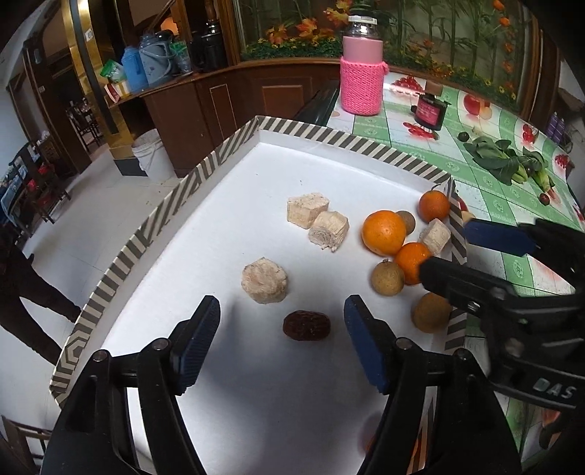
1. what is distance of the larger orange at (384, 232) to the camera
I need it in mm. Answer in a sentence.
Seen from the camera, the larger orange at (384, 232) lies at a depth of 144 mm.
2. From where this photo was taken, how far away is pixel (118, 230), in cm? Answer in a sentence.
Relative to the camera, pixel (118, 230) sits at a depth of 127.7 cm.
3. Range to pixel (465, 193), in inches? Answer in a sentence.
Pixel (465, 193) sits 8.1 in from the camera.
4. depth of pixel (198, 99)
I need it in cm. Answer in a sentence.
The distance between the lens and pixel (198, 99) is 100.9 cm.
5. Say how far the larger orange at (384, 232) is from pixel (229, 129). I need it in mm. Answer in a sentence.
The actual distance between the larger orange at (384, 232) and pixel (229, 129) is close to 1358 mm.
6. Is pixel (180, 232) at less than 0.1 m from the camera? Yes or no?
no
